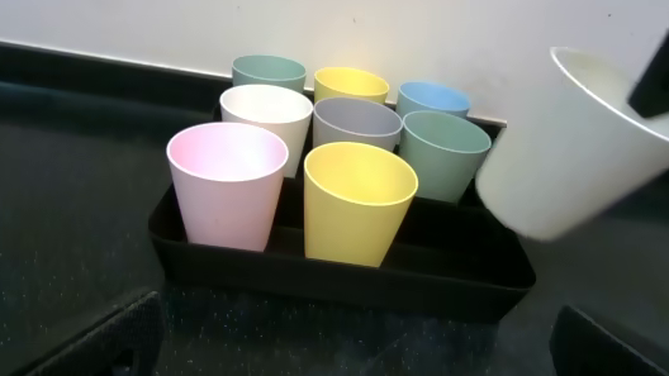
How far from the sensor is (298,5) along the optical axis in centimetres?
47.5

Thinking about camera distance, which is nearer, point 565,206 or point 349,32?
point 565,206

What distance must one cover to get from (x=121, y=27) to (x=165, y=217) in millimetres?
320

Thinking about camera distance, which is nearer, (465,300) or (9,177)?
(465,300)

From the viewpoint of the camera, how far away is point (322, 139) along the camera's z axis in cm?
35.4

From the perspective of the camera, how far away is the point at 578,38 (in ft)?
1.588

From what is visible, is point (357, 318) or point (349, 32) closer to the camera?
point (357, 318)

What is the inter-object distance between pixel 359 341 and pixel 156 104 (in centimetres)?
39.9

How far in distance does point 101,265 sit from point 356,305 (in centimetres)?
18.4

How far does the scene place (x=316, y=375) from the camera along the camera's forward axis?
0.245 meters

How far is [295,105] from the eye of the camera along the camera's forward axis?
376mm

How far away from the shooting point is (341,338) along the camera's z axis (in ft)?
0.886

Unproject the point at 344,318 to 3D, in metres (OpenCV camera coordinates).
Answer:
(0.007, 0.091, 0.285)

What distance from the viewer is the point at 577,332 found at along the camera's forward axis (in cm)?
8.7

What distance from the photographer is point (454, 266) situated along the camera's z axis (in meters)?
0.346

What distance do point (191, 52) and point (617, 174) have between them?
0.464m

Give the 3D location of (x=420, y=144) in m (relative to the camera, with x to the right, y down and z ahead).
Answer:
(0.072, -0.036, 0.347)

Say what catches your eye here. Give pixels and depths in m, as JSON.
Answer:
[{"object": "pink cup", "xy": [229, 182], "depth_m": 0.249}]
